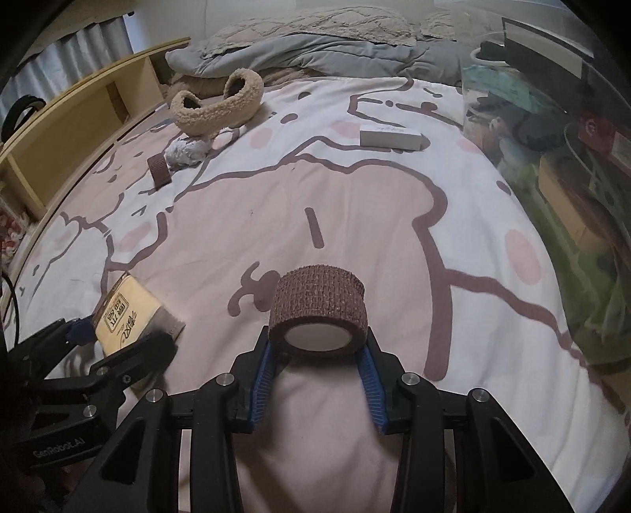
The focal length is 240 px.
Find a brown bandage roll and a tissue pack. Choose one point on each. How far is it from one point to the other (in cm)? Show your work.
Brown bandage roll: pixel (320, 308), depth ≈ 8.9 cm
Tissue pack: pixel (126, 312), depth ≈ 11.3 cm
Gap in the image plane ≈ 11.7 cm
Depth gap = 11.3 − 8.9 = 2.4 cm
Total distance = √(gap in the image plane² + depth gap²) = √(11.7² + 2.4²) = 11.9 cm
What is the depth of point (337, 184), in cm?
19.4
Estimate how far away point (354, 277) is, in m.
0.107
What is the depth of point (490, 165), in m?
0.187
